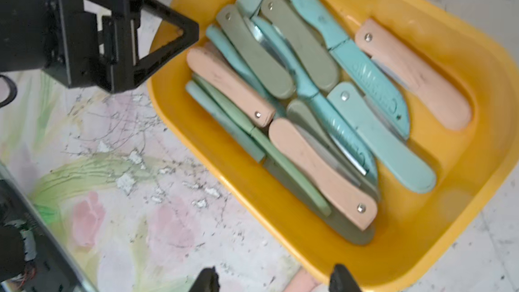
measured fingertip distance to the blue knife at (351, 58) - 18.2 cm.
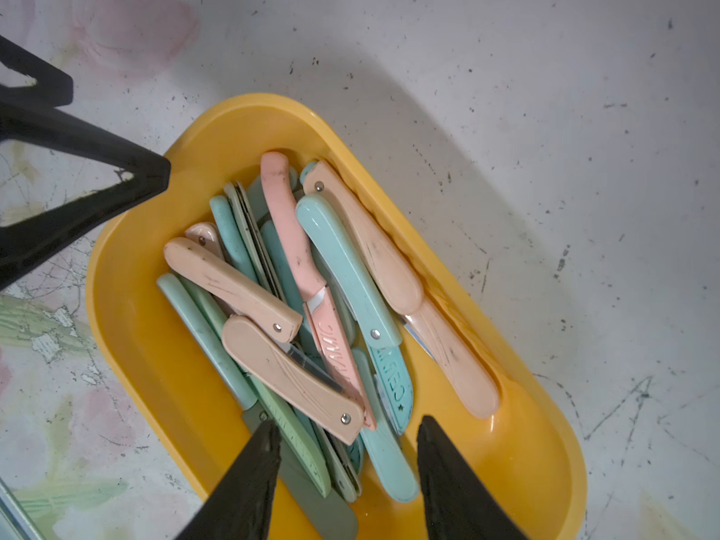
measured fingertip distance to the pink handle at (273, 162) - 14.5 cm.
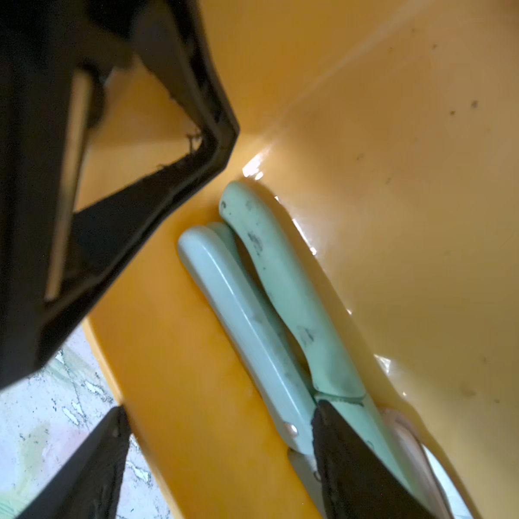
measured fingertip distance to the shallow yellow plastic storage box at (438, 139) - 11.7 cm.
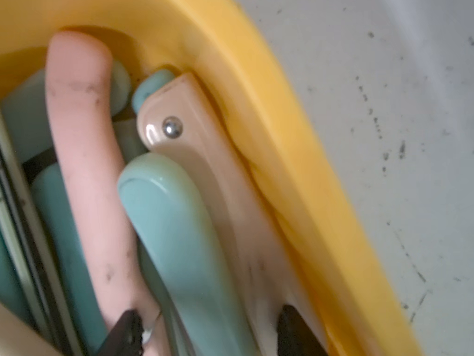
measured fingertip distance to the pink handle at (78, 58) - 8.1 cm.
